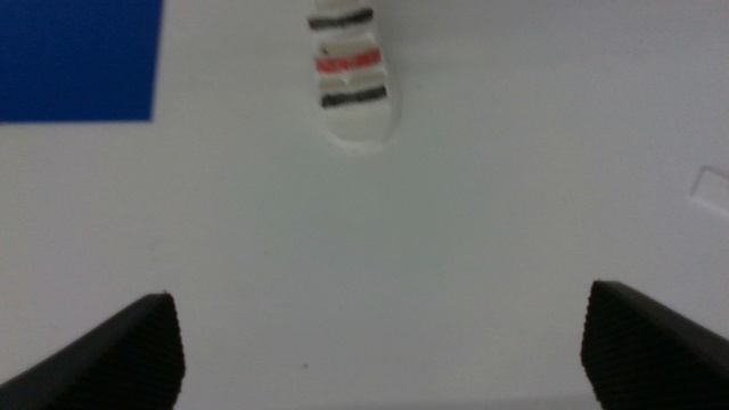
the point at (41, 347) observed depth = 32 centimetres
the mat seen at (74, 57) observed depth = 36 centimetres
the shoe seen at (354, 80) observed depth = 31 centimetres
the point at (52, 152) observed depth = 35 centimetres
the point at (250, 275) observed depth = 33 centimetres
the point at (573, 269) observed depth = 32 centimetres
